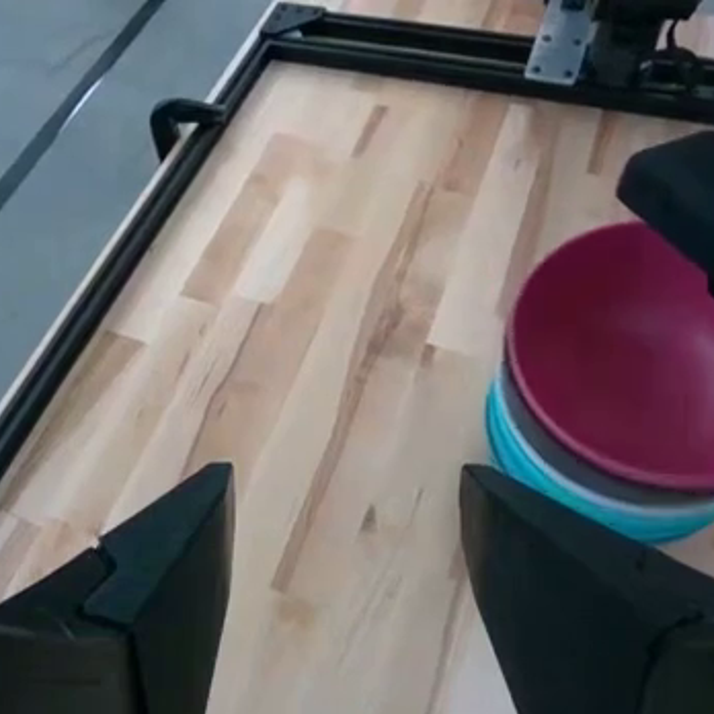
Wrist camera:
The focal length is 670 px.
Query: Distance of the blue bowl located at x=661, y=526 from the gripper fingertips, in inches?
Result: roughly 11.9 in
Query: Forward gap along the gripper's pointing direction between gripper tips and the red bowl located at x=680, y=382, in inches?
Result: About 10.1 in.
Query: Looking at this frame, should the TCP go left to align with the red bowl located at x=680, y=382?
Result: no
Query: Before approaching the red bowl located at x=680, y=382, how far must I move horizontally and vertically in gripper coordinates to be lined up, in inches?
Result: Right 8.4 in and down 3.0 in.
